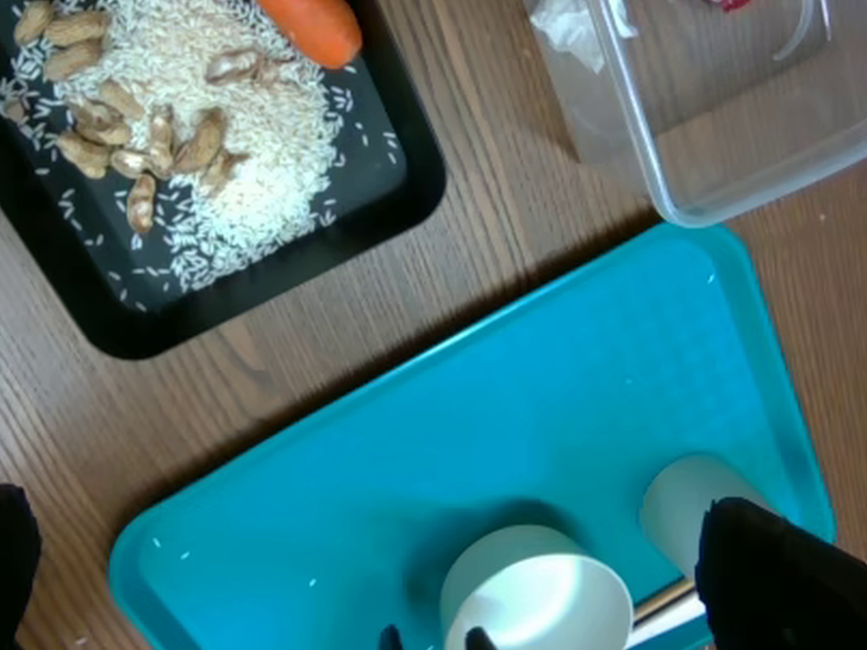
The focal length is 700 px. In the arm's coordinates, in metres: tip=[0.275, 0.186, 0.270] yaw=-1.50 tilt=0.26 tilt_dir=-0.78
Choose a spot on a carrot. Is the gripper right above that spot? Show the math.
Carrot: pixel (308, 9)
Spot straight below the gripper: (262, 196)
Offset right in the picture ≈ 0.022 m
Offset up in the picture ≈ 0.086 m
Picture right, in the arm's axes = (cos(yaw), sin(yaw)) = (cos(-1.50), sin(-1.50)) = (0.071, -0.997)
Picture up, in the arm's axes = (-sin(yaw), cos(yaw)) = (0.997, 0.071)
Move = offset right × picture right + offset up × picture up = 0.022 × (0.071, -0.997) + 0.086 × (0.997, 0.071) = (0.087, -0.016) m
New position = tip + move = (0.275, 0.186) + (0.087, -0.016) = (0.362, 0.170) m
Length of the move = √(0.087² + (-0.016)²) = 0.088 m
Lined up (within 0.02 m)? 0.088 ≥ 0.02, so no
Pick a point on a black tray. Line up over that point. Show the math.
Black tray: pixel (136, 315)
Spot straight below the gripper: (262, 196)
Offset right in the picture ≈ -0.067 m
Offset up in the picture ≈ -0.061 m
Picture right, in the arm's axes = (cos(yaw), sin(yaw)) = (cos(-1.50), sin(-1.50)) = (0.071, -0.997)
Picture up, in the arm's axes = (-sin(yaw), cos(yaw)) = (0.997, 0.071)
Move = offset right × picture right + offset up × picture up = -0.067 × (0.071, -0.997) + (-0.061) × (0.997, 0.071) = (-0.066, 0.062) m
New position = tip + move = (0.275, 0.186) + (-0.066, 0.062) = (0.209, 0.248) m
Length of the move = √((-0.066)² + 0.062²) = 0.091 m
Lined up before moving (within 0.02 m)? 0.091 ≥ 0.02, so no
